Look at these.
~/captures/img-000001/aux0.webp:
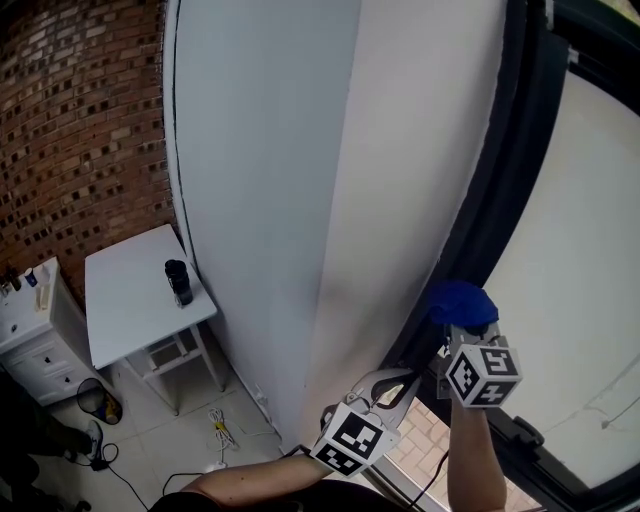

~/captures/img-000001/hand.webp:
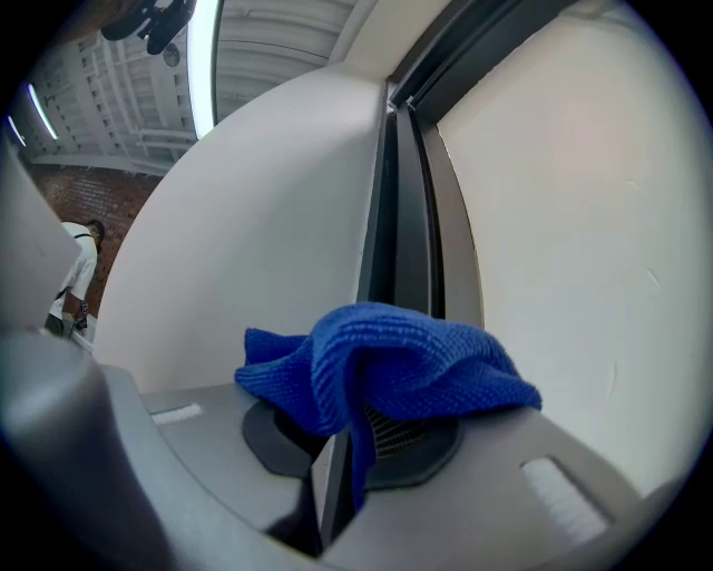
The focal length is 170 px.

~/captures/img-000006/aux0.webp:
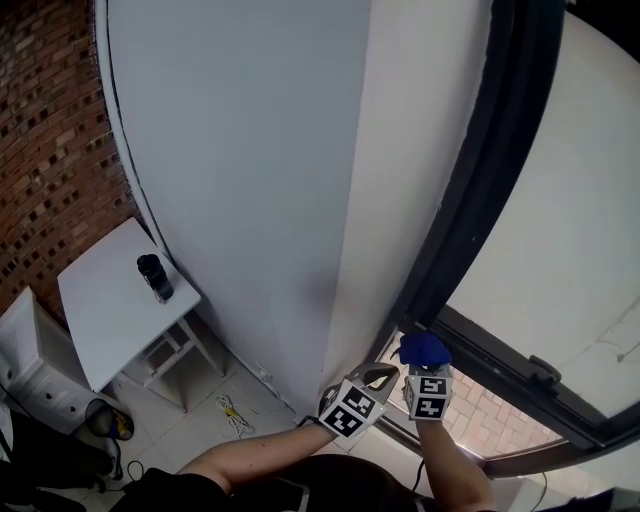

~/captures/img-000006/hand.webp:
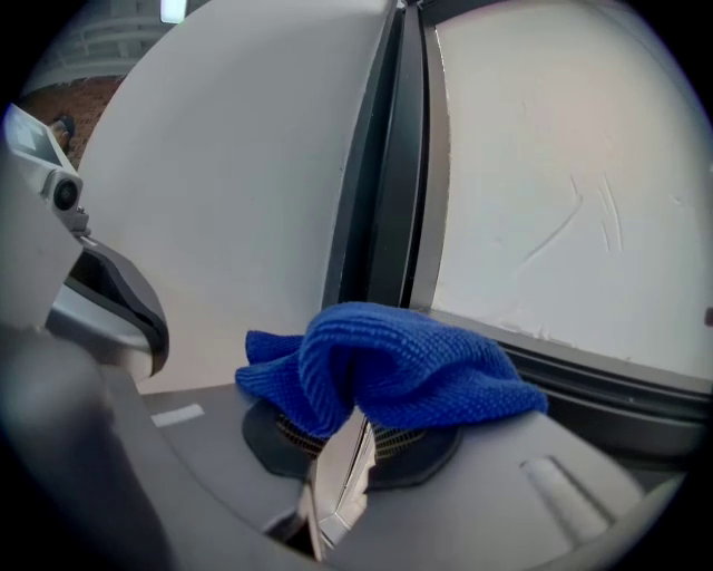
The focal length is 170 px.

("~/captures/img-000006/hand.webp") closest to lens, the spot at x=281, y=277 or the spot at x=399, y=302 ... spot at x=399, y=302
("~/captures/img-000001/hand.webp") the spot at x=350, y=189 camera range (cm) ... 22
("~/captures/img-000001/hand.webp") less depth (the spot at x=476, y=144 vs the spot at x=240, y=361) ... spot at x=240, y=361
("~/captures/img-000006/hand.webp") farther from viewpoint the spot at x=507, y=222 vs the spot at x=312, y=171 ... spot at x=312, y=171
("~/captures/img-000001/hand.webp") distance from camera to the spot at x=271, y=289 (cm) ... 15
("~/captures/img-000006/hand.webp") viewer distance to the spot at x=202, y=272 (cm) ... 12
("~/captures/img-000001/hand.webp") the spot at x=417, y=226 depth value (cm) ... 13
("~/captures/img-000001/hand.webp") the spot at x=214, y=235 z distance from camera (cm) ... 14
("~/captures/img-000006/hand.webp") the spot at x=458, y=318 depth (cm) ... 16
